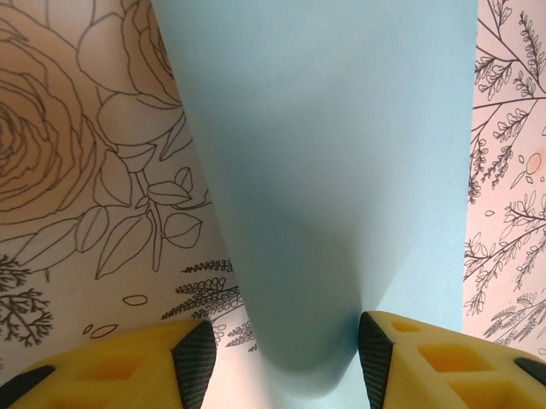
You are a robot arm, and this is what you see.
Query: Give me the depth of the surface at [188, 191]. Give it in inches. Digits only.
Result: 3.1
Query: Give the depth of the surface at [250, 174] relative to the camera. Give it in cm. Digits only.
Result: 7.9
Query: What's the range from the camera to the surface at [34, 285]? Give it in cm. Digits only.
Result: 7.0
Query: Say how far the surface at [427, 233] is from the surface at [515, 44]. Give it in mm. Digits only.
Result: 69
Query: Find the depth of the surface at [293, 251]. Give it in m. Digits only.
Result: 0.089
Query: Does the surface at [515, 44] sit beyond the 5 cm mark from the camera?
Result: yes
